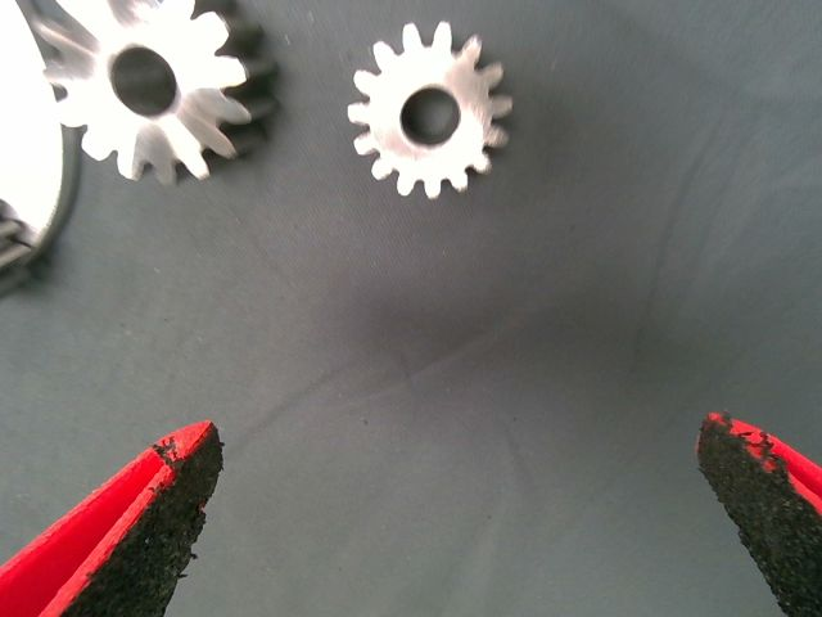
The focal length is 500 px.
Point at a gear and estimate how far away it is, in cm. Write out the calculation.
Position in the image: (420, 70)
Edge pixels: (375, 152), (482, 68)
Size in the image = √((482 − 375)² + (152 − 68)²) = 136 px
Physical size ≈ 3.4 cm
Distance from the camera = focal length × physical size / size in the image = 500 × 3.4 / 136 = 12.5 cm
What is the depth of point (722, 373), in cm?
19.2
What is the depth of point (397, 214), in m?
0.165
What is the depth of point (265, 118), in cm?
15.0
